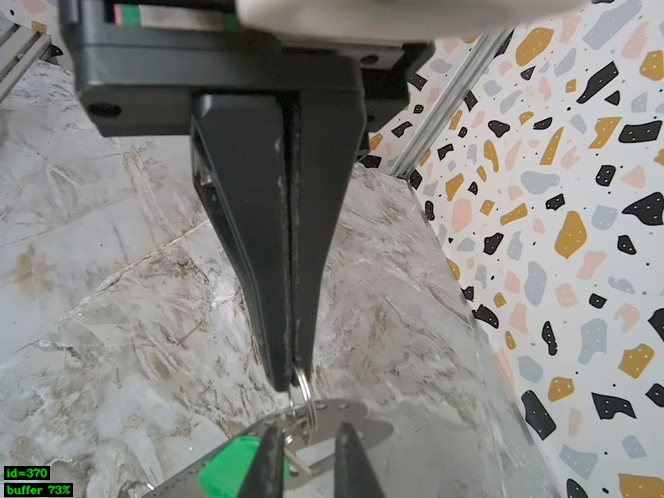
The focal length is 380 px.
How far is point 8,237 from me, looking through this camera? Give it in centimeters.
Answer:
35.1 centimetres
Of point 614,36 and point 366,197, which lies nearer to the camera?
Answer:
Point 614,36
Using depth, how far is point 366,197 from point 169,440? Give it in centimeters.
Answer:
52.3 centimetres
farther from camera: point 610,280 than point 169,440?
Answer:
Yes
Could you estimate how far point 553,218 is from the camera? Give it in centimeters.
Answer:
58.9 centimetres
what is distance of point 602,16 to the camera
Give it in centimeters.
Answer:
57.0 centimetres
